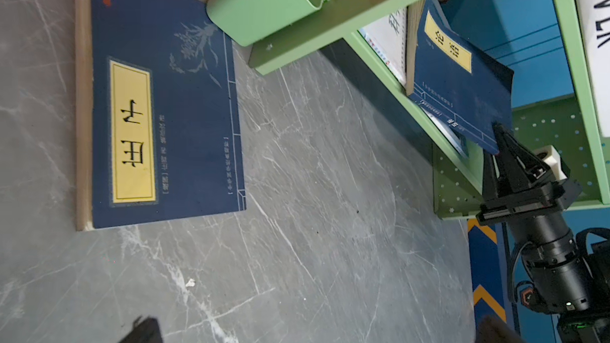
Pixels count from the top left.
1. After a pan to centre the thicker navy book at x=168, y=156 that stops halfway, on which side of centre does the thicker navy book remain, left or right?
Left.
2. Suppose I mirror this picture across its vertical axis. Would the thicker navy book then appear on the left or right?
Right.
